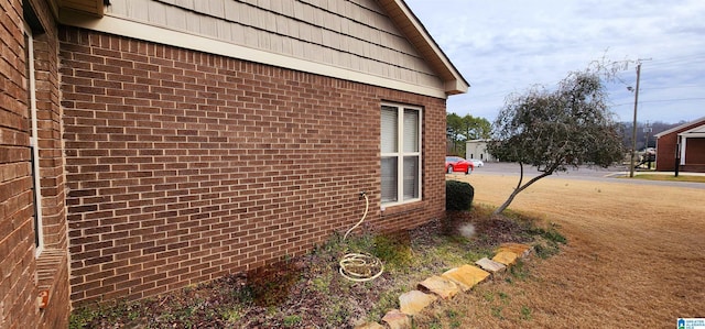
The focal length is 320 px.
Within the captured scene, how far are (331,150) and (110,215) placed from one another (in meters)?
2.71

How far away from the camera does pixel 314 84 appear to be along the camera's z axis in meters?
4.52

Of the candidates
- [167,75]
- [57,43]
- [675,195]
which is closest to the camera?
[57,43]

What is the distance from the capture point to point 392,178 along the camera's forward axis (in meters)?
5.80

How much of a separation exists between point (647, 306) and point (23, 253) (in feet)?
17.9

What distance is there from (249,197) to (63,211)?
5.47ft

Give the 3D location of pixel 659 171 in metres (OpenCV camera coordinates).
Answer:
(27.04, 0.58, 28.31)

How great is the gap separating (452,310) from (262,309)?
75.6 inches

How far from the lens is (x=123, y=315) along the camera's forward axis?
2.87 metres

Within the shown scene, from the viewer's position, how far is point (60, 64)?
2693 mm

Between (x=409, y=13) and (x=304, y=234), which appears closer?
(x=304, y=234)

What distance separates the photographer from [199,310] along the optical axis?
301 centimetres

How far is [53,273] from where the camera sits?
81.8 inches

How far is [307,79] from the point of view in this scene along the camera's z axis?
14.6 feet

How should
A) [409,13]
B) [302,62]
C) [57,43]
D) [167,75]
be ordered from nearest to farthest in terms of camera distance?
[57,43]
[167,75]
[302,62]
[409,13]

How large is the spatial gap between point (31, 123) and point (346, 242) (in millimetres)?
3664

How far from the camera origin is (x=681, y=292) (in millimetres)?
3980

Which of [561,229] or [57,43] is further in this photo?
[561,229]

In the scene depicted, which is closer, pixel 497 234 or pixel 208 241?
pixel 208 241

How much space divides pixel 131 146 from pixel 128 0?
1.36m

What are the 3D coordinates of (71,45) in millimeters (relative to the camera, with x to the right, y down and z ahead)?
(-2406, -1017, 2746)

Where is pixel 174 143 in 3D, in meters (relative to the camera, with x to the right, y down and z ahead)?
(-1.81, -0.21, 3.28)

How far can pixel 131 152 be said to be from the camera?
304cm
